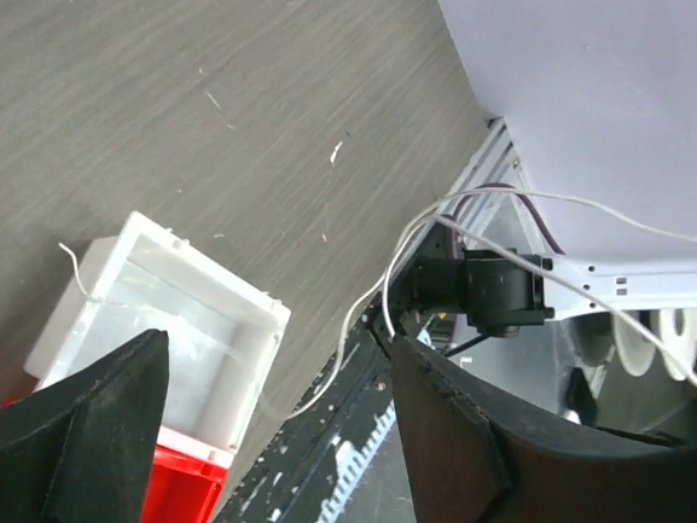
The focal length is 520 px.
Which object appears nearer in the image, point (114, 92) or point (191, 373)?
point (114, 92)

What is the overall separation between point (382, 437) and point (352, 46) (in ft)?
1.401

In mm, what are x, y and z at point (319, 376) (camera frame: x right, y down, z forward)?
(-30, 115, 521)

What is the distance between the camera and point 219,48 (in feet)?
1.437

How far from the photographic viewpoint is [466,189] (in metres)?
0.724

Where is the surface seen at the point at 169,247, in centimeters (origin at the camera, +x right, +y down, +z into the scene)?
(-11.2, -0.9, 31.7)

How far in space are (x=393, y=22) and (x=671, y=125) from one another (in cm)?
36.6

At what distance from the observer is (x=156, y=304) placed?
15.26 inches

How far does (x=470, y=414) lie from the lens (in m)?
0.086

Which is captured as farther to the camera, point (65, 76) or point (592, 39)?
point (592, 39)

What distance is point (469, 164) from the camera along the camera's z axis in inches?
28.86

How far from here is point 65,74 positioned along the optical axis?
1.128 feet

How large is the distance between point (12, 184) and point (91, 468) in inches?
12.02

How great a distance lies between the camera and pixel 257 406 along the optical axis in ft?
1.519

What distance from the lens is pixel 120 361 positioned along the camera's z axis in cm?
10.6

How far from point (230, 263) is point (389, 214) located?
225 millimetres

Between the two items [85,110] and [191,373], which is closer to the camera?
[85,110]

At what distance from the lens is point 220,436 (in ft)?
1.292

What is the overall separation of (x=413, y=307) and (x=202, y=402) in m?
0.286

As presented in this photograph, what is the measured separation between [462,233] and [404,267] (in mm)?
121

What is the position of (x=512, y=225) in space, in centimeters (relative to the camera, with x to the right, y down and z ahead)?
(24.2, -5.4, 81.6)

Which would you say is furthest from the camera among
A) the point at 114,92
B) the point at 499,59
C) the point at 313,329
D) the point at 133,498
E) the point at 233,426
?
the point at 499,59

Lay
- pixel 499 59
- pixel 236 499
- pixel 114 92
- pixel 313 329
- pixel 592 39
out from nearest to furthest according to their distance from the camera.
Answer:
pixel 114 92, pixel 236 499, pixel 313 329, pixel 592 39, pixel 499 59
